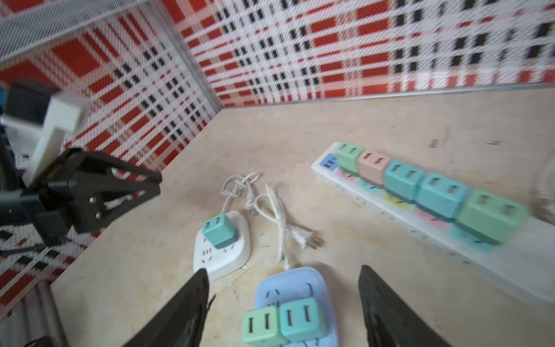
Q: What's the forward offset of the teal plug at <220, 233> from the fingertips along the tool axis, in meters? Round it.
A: 0.17
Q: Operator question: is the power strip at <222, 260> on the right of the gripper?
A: No.
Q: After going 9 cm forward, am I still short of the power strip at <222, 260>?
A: Yes.
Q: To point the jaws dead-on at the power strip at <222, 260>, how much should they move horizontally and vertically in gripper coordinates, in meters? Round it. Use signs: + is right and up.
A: [-0.10, -0.18]
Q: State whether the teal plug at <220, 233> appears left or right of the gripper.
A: left
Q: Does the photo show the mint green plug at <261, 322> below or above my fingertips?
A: Below.
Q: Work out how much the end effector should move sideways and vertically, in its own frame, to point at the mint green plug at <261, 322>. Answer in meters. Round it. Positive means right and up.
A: [-0.02, -0.13]
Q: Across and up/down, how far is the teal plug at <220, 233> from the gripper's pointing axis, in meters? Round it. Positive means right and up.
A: [-0.10, -0.14]
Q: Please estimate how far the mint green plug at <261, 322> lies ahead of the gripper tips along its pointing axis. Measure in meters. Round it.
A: 0.05
